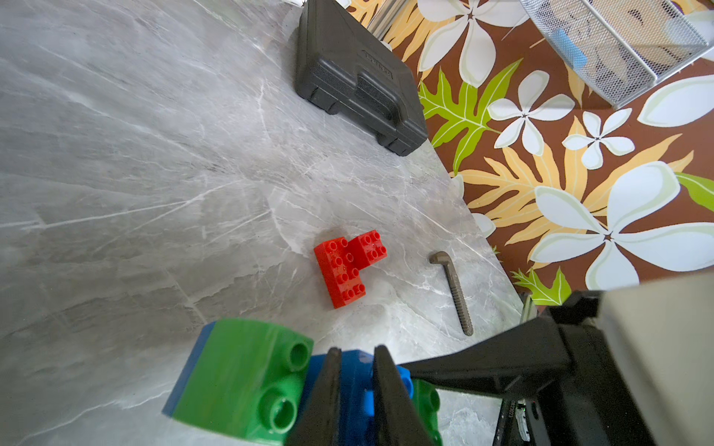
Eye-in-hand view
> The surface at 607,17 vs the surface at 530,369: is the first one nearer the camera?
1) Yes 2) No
2
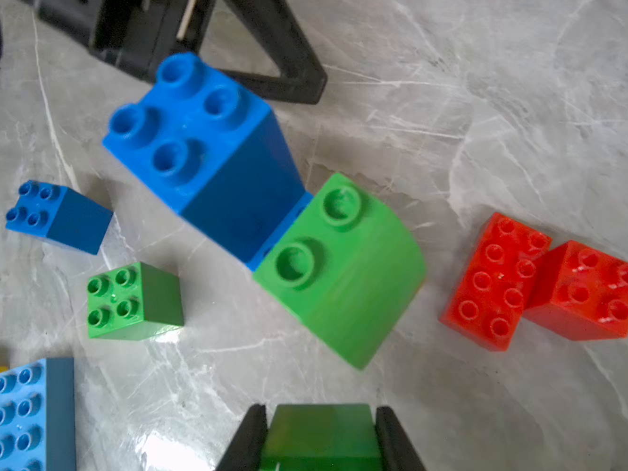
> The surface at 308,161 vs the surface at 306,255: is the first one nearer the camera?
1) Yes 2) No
2
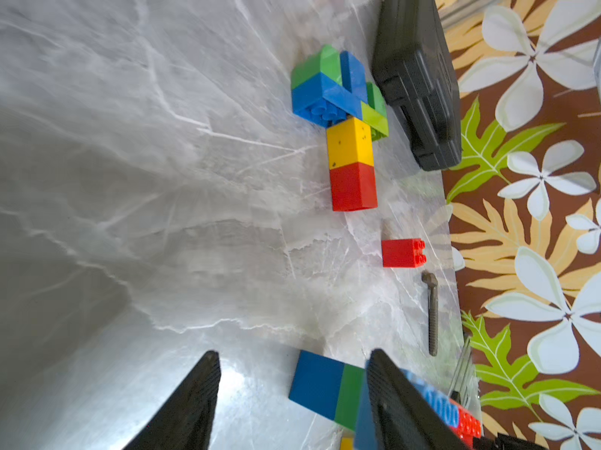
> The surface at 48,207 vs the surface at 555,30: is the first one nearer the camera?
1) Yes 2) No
1
